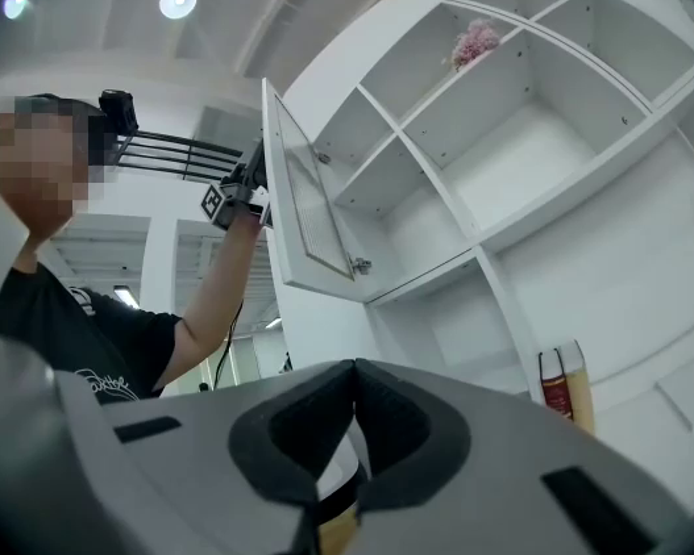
How far away does the spot at (435, 88) sit from the point where this was shot? Answer: about 50.4 centimeters
Estimate the distance from the camera to the spot at (498, 175). Answer: about 41.7 centimeters
Could you estimate how far the spot at (289, 308) is from the camera? Answer: about 138.4 centimeters
Could you estimate how much farther the spot at (389, 129) is from the camera than the spot at (498, 186)? Answer: about 24.8 centimeters
How far from the camera would you say the spot at (532, 263) is? Answer: about 37.4 centimeters
